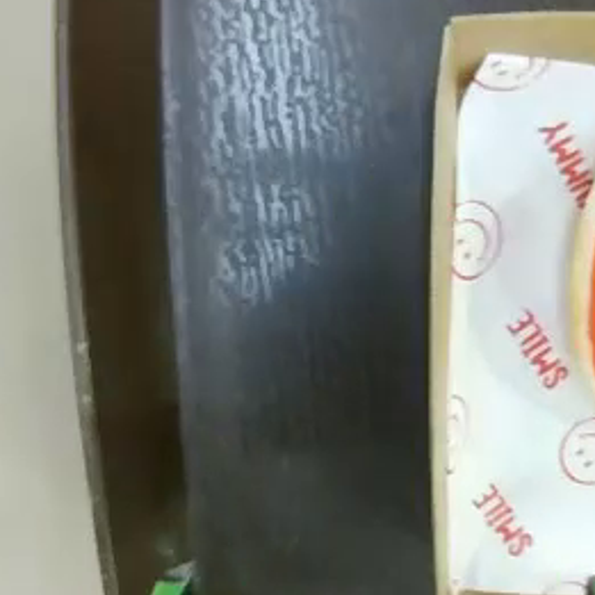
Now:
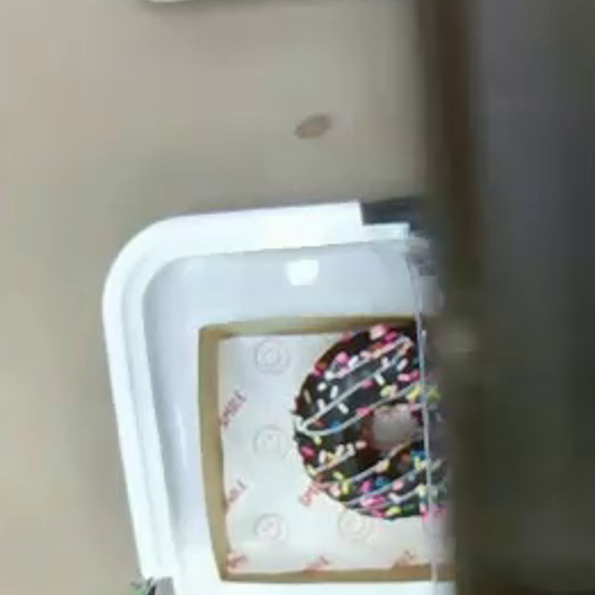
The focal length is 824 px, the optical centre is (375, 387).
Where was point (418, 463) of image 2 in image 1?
hidden
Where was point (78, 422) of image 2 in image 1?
[41, 403]
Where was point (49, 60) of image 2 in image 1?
[13, 25]
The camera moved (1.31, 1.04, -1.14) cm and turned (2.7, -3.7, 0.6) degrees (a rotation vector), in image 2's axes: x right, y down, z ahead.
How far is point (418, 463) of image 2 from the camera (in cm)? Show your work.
In image 1: hidden, so can't triangulate
Depth ≈ 38.5 cm
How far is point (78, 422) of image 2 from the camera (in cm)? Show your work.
In image 1: (41, 403)
Lens distortion: too large to triangulate
Depth ≈ 41.7 cm
